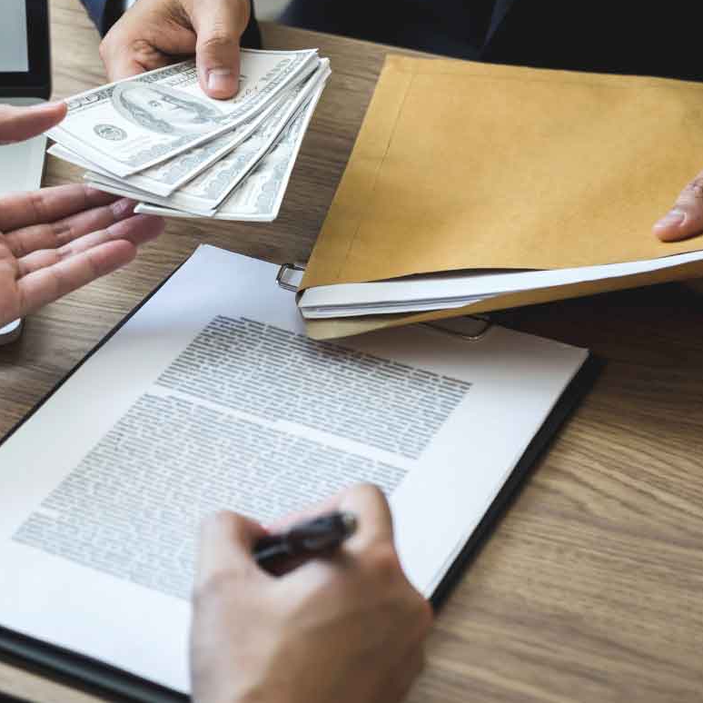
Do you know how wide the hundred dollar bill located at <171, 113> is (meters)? 0.060
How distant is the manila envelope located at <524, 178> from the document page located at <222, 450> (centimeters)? 24.4
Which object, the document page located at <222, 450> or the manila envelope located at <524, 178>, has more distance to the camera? manila envelope
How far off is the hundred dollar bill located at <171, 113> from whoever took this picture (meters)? 0.991
